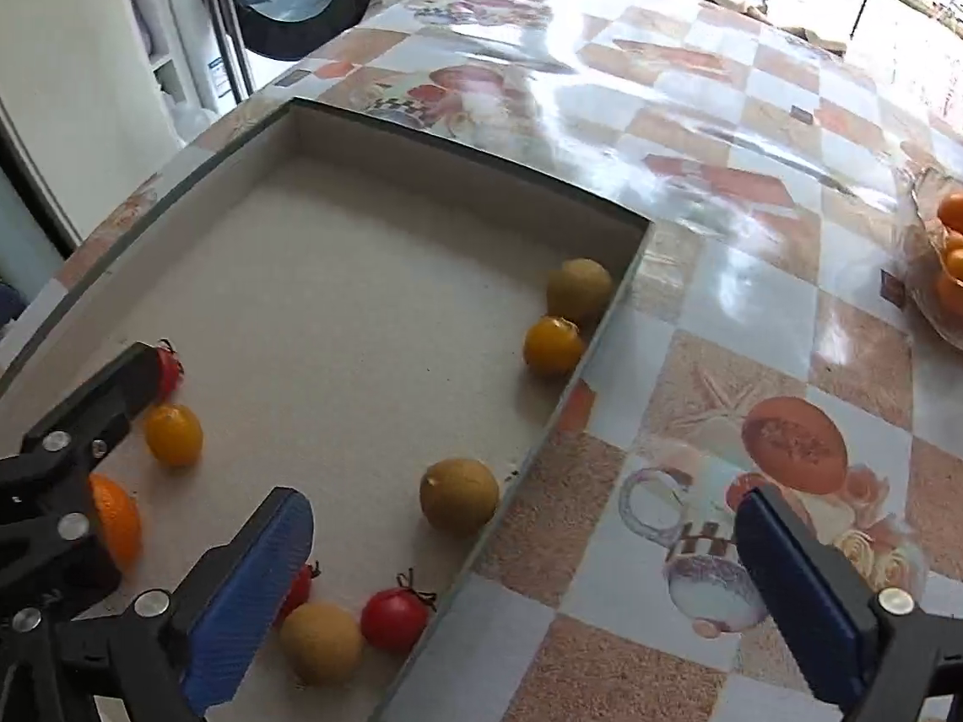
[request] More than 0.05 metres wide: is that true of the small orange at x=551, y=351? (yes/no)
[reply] no
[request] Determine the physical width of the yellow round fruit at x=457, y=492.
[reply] 0.024 metres or so.
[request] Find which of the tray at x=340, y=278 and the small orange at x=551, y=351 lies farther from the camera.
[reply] It would be the tray.
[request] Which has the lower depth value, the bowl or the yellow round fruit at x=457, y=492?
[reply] The yellow round fruit is closer to the camera.
